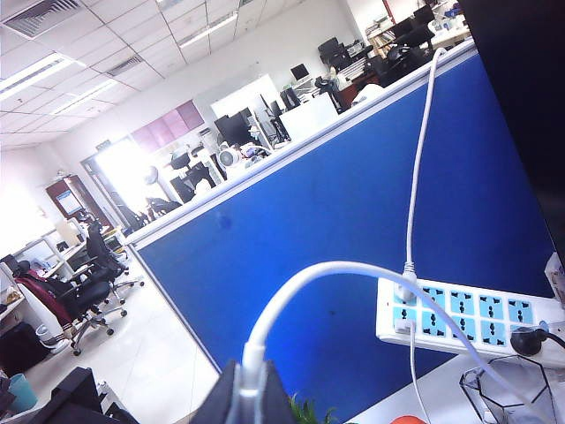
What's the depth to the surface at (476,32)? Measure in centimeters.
Approx. 35.0 cm.

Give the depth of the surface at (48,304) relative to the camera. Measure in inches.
Approx. 152.0 in.

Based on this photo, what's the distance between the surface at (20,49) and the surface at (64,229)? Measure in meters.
Approx. 2.642 m.

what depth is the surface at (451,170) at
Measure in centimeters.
Approx. 62.5 cm.

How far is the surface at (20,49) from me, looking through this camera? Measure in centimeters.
Approx. 347.9 cm.

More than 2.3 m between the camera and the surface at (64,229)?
Yep.

